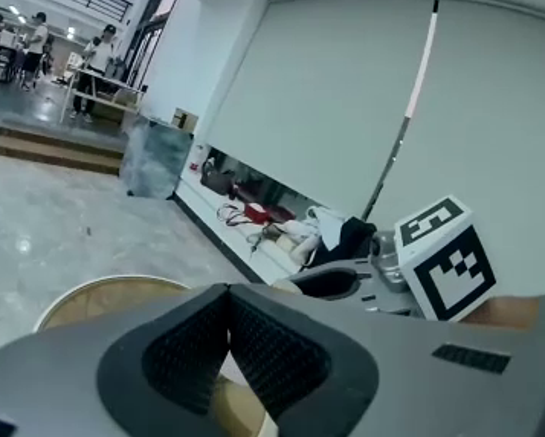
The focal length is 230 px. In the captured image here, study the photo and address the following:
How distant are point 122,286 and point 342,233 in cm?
117.5

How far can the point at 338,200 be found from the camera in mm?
1677

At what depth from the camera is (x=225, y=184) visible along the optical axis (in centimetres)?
209.9

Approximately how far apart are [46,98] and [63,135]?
1.888 meters

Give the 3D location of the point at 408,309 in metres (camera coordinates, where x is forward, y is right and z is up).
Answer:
(0.160, 0.098, -0.067)

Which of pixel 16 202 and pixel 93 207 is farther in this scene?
pixel 93 207

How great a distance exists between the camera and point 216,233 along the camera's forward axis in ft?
6.541

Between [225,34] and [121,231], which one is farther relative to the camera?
[225,34]

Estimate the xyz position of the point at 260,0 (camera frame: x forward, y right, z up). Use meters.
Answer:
(1.834, -0.016, 2.336)

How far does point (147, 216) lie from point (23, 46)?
13.996 ft

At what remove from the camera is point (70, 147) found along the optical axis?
1857 millimetres

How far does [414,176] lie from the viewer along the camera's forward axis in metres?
1.384

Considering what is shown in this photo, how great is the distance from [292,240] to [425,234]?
4.646ft

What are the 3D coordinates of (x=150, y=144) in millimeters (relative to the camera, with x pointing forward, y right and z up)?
(1856, -1129, 672)

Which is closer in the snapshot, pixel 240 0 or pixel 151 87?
pixel 240 0

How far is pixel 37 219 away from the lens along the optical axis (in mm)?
1012

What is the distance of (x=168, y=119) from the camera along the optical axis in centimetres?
249.8

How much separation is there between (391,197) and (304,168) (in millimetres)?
667

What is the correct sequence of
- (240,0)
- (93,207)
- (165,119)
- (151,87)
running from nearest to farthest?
(93,207) < (240,0) < (165,119) < (151,87)

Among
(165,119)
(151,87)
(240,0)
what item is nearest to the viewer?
(240,0)

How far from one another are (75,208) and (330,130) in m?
2.043

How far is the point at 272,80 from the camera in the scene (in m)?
1.909

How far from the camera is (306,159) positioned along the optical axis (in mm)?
1782
